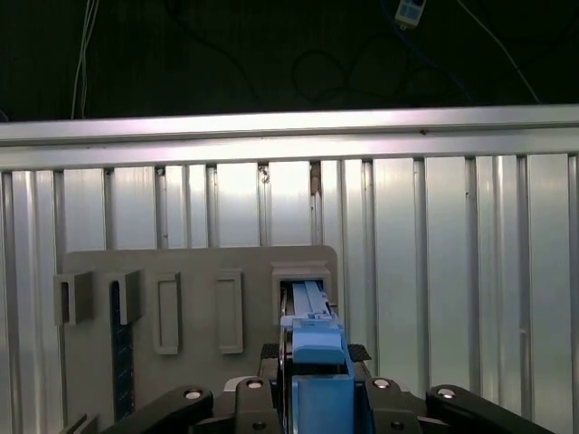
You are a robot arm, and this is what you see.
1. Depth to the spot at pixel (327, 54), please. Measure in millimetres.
1101
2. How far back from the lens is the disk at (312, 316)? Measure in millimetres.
156
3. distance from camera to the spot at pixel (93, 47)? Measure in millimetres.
1115
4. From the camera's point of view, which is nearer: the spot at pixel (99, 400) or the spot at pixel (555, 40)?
spot at pixel (99, 400)
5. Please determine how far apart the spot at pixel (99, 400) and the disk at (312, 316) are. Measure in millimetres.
215
